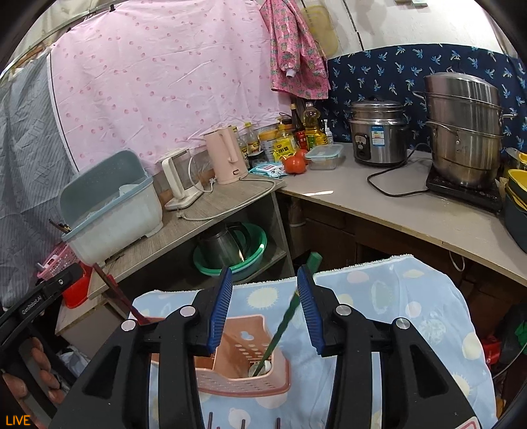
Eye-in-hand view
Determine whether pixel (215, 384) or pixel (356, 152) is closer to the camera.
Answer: pixel (215, 384)
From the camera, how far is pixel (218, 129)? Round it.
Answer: 75 cm
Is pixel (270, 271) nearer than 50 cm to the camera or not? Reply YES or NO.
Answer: NO
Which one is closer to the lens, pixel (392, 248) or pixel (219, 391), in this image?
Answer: pixel (219, 391)
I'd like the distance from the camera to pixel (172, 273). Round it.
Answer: 94 cm
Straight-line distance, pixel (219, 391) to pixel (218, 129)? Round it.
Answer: 83 cm
